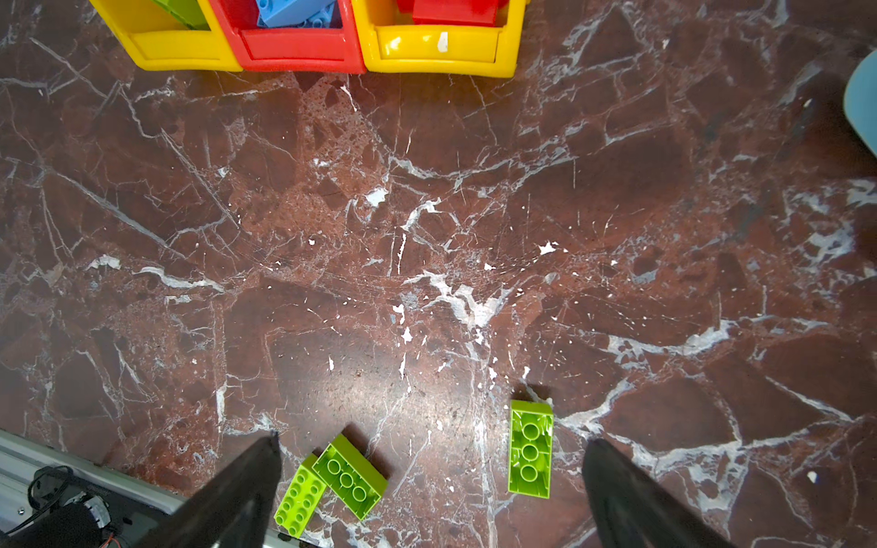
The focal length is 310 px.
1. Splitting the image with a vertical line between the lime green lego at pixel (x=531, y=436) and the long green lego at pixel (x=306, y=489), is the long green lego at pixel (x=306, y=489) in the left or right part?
Left.
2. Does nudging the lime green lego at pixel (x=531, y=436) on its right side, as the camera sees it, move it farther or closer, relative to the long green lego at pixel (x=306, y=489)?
Closer.
